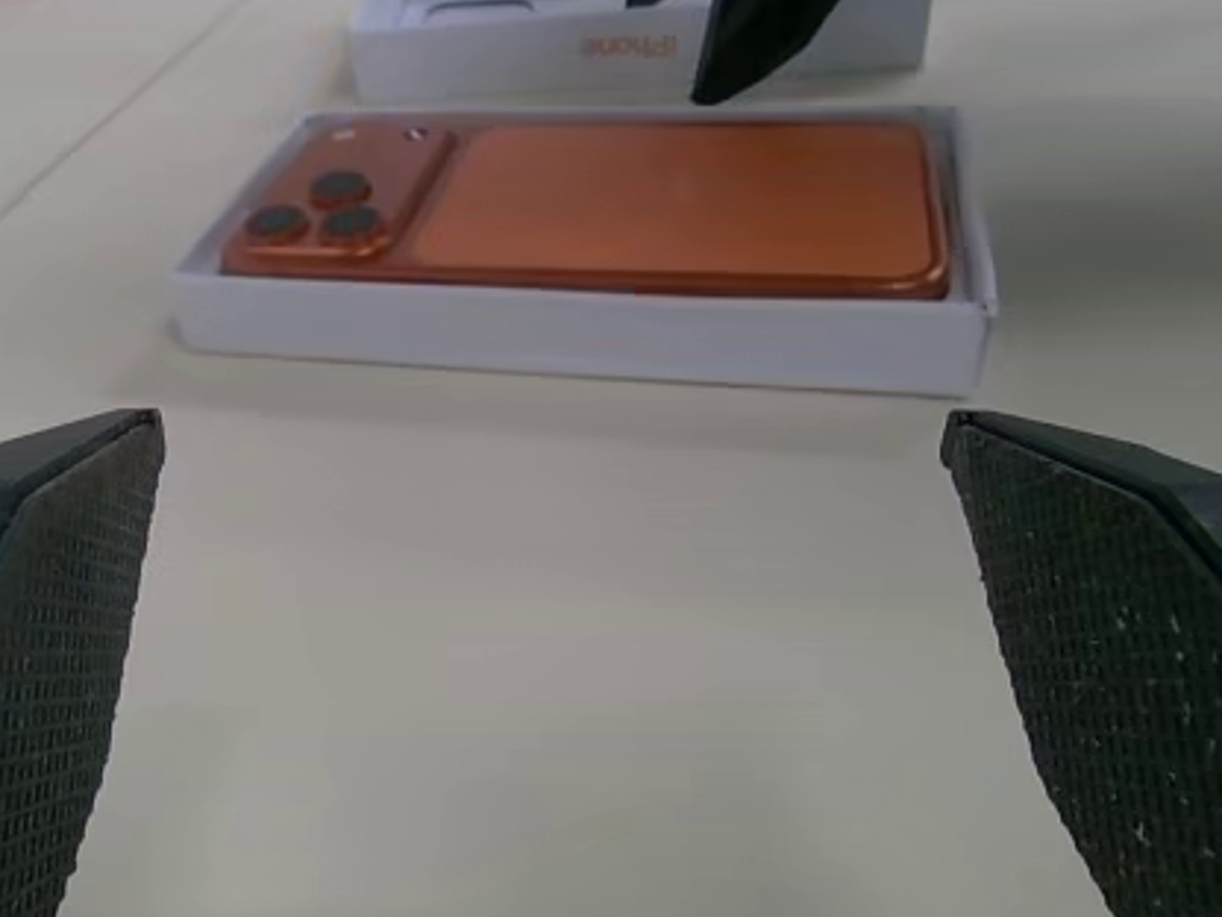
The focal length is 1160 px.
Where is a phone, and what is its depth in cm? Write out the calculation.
Pixel: (403, 177)
Edge pixels: (254, 199), (942, 211)
Size in the image = sqrt((942 - 254)**2 + (211 - 199)**2) = 688 px
Real size ~ 15.9 cm
Distance from the camera = focal length * real size / size in the image = 1160 * 15.9 / 688 = 26.8 cm
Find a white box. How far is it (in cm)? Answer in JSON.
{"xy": [894, 348], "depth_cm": 22.3}
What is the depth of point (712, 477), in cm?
21.4
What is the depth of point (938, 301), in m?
0.225
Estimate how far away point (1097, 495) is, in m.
0.080
